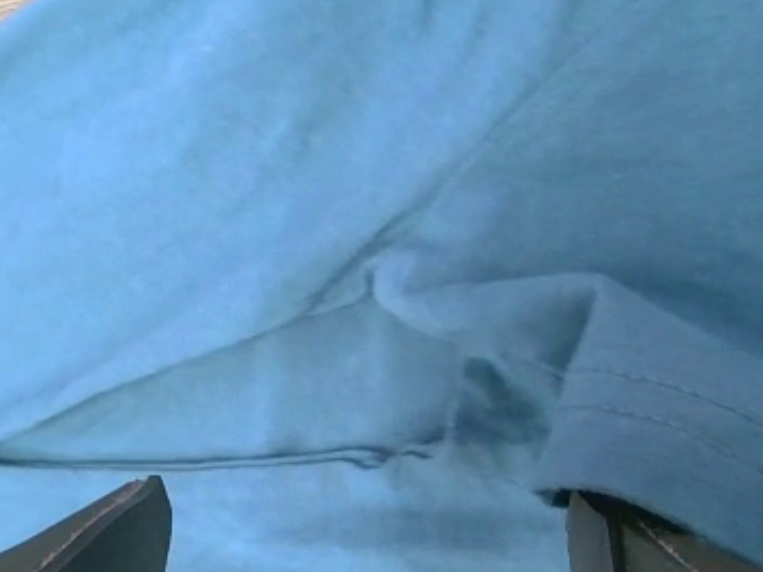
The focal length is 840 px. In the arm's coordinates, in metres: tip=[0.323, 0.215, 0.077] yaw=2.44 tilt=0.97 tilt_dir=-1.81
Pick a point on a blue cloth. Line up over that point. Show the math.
Blue cloth: at (377, 218)
Where the gripper would land: (496, 477)
Error right in the image ≈ -0.030 m
Error up in the image ≈ 0.061 m
Image right, in the arm's axes = (cos(yaw), sin(yaw)) = (cos(2.44), sin(2.44)) = (-0.764, 0.645)
Image up, in the arm's axes = (-sin(yaw), cos(yaw)) = (-0.645, -0.764)
Move = error right · image right + error up · image up = -0.030 · (-0.764, 0.645) + 0.061 · (-0.645, -0.764) = (-0.016, -0.066) m
Target = tip + move = (0.323, 0.215) + (-0.016, -0.066) = (0.307, 0.149) m
Length of the move = √((-0.016)² + (-0.066)²) = 0.068 m
Lined up already (within 0.02 m)? 0.068 ≥ 0.02, so no
